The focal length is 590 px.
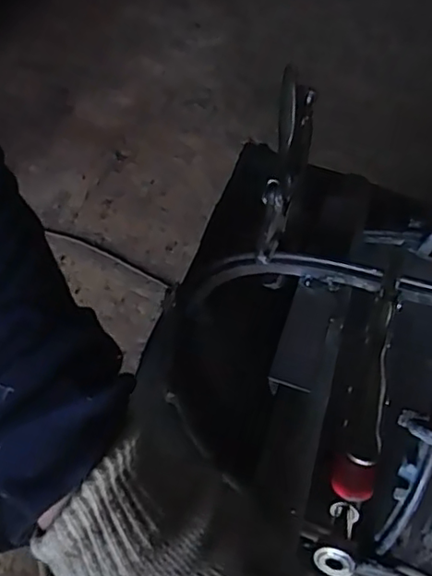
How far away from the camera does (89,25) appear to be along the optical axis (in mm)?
1950

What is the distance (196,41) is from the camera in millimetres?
1898

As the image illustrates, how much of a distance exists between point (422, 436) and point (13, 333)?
0.21 m

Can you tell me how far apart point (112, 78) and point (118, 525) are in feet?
5.45

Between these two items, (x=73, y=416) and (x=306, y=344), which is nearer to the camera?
(x=73, y=416)

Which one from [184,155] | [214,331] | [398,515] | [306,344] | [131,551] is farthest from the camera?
[184,155]

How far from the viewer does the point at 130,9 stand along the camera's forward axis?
1.97 metres

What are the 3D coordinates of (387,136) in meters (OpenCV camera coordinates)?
(0.613, -0.546, 2.043)

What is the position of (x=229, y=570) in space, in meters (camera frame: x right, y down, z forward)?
(0.006, 0.112, 0.257)

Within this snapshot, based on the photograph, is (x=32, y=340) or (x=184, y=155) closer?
(x=32, y=340)

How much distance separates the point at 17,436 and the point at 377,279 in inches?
8.35

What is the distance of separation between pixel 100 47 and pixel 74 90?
0.31 m

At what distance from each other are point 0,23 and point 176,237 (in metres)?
0.98

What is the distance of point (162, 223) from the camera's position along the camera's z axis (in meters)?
1.53

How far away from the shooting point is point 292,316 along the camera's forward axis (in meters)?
0.36

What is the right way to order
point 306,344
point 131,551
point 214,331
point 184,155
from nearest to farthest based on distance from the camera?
point 131,551, point 306,344, point 214,331, point 184,155

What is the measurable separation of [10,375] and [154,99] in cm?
171.6

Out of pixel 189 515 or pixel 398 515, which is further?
pixel 398 515

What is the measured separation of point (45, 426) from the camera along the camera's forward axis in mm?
258

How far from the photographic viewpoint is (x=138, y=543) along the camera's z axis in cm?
25.6

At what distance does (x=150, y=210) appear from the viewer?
1553 millimetres

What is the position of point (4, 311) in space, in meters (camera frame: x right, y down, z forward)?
(-0.093, 0.009, 0.272)

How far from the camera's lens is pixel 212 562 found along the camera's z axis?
0.26 meters
